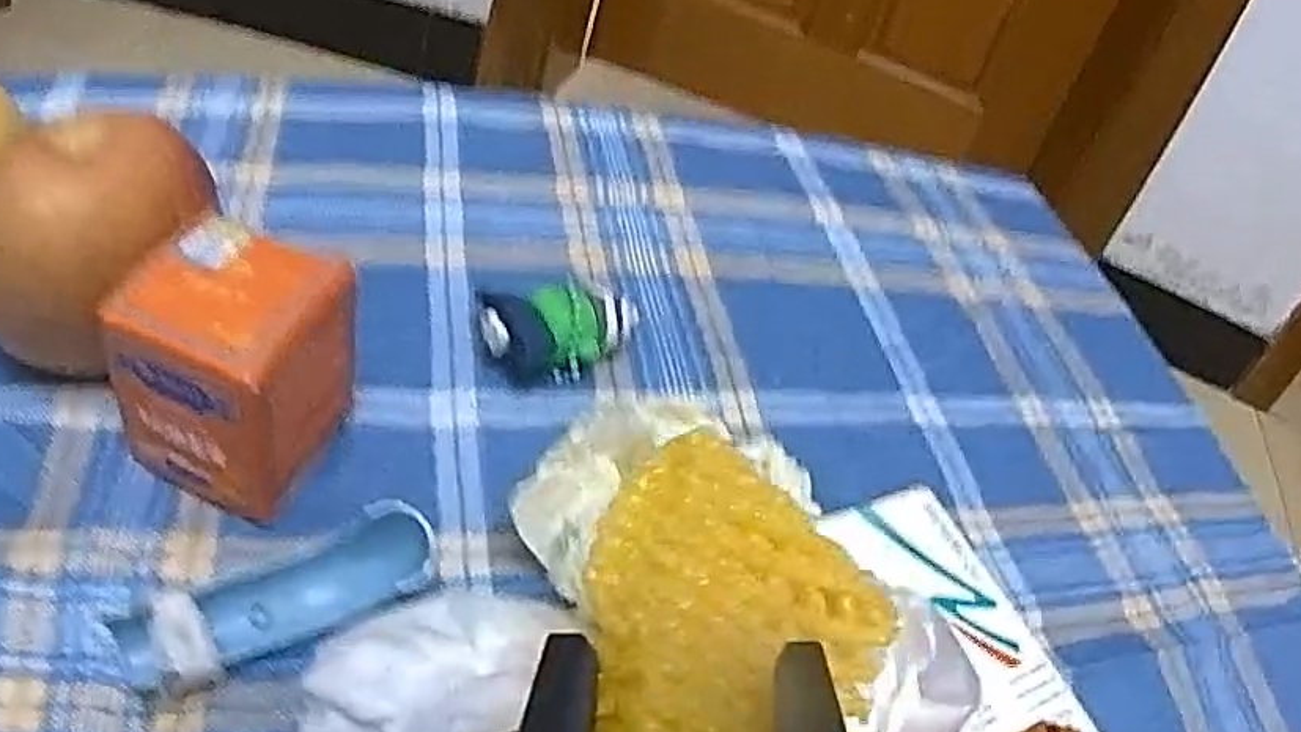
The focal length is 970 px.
Is the apple's center x pixel coordinate less than the small green bottle @ (559, 329)'s?
A. yes
B. no
A
If the picture were rotated 90 degrees clockwise, would the blue tube appear above or below the small green bottle @ (559, 329)?
A. above
B. below
A
Does a tool sliding straight from the blue tube to the apple move toward the image's left edge?
A. no
B. yes
B
If you crop this photo a little at a time from the bottom edge, which of the blue tube or the apple gets cut off first?
A. the apple
B. the blue tube
B
Trimming one side off the image so that the orange carton @ (230, 359) stays in, which side goes, the right or left?
A. right
B. left
A
